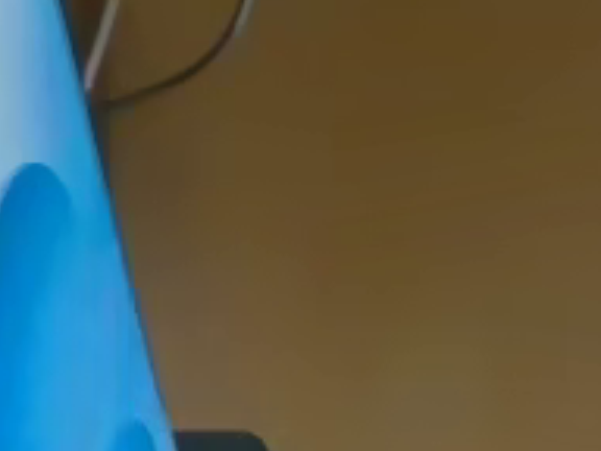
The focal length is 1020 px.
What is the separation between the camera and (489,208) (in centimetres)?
82.0

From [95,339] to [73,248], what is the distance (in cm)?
1.5

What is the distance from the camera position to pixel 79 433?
0.120 metres

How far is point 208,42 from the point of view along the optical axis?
82.2cm

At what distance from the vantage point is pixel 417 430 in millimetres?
896

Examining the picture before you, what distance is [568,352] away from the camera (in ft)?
2.776

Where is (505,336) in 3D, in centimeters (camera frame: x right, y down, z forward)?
(16.0, 9.0, 85.3)

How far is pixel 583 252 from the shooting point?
2.684ft

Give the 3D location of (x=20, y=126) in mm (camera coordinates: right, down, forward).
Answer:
(-29, -10, 101)

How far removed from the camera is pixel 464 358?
0.865 meters

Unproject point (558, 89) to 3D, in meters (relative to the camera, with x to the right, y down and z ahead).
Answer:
(0.183, -0.099, 0.784)

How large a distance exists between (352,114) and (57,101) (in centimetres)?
70.9

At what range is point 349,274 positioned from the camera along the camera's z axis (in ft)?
2.822

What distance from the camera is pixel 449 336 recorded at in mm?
861
